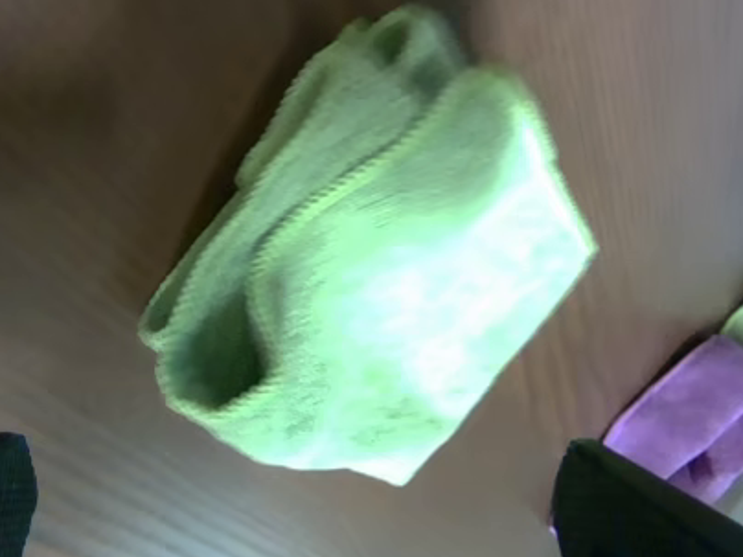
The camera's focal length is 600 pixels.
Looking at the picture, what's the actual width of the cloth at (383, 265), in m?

The cloth at (383, 265): about 0.125 m.

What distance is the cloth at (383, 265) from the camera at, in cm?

It's about 18.0 cm away.

